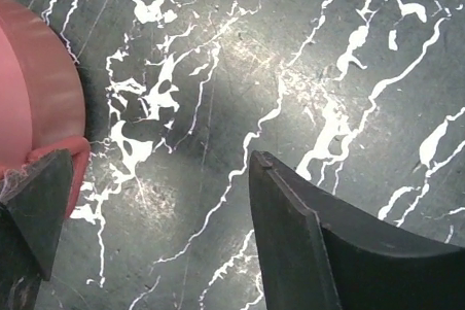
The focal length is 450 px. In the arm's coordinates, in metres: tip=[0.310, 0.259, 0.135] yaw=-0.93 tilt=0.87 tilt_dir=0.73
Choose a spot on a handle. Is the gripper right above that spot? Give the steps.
Handle: pixel (82, 153)
Where the gripper would land: (184, 134)
Offset right in the picture: about -0.038 m
Offset up in the picture: about -0.003 m
Picture right, in the arm's axes = (cos(yaw), sin(yaw)) = (cos(-0.93), sin(-0.93)) = (0.598, -0.802)
Picture up, in the arm's axes = (-sin(yaw), cos(yaw)) = (0.802, 0.598)
Move = offset right * picture right + offset up * picture up = -0.038 * (0.598, -0.802) + (-0.003) * (0.802, 0.598) = (-0.025, 0.029) m
Target = tip + move = (0.310, 0.259) + (-0.025, 0.029) = (0.285, 0.288) m
Distance to move = sqrt((-0.025)^2 + 0.029^2) = 0.038 m
Lined up (within 0.02 m)? 0.038 >= 0.02, so no
